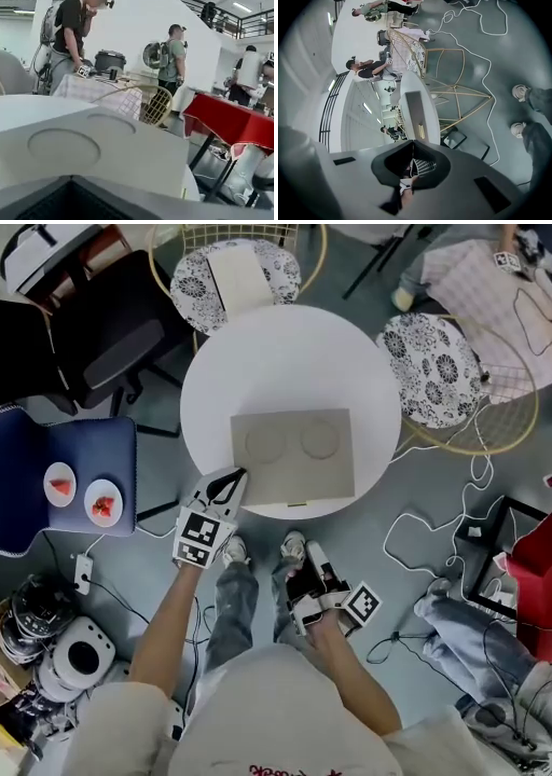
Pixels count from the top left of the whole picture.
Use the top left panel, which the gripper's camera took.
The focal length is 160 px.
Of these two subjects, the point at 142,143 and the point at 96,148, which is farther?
the point at 142,143

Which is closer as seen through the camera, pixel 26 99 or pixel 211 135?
pixel 26 99

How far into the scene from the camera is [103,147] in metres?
0.181

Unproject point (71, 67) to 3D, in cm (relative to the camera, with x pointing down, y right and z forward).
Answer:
(-37.9, -55.7, 129.6)

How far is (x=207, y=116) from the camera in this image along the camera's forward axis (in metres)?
1.326

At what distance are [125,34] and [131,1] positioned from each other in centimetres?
78.6

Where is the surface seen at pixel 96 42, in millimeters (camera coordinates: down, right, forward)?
(-1515, -836, 3314)

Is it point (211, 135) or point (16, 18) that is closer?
point (211, 135)

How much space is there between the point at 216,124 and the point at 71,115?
1167 millimetres

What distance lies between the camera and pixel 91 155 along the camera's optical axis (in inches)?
6.29

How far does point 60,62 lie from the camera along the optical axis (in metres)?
1.242

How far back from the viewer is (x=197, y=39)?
12.582ft

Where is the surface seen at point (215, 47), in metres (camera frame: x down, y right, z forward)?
(-1.499, 2.052, 4.001)

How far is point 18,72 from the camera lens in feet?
2.424

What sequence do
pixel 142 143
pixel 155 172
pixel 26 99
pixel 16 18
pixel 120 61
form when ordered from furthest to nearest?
1. pixel 16 18
2. pixel 120 61
3. pixel 26 99
4. pixel 142 143
5. pixel 155 172

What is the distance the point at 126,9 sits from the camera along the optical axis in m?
3.290

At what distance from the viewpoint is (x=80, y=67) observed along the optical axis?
1204 mm

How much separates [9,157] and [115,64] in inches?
115.63

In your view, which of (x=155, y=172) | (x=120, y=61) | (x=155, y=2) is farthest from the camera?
(x=155, y=2)

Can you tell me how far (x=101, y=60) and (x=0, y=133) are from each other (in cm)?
290.6

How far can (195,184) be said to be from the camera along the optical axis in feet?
0.856

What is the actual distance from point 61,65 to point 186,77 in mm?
3324

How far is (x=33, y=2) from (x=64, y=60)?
4.687 meters
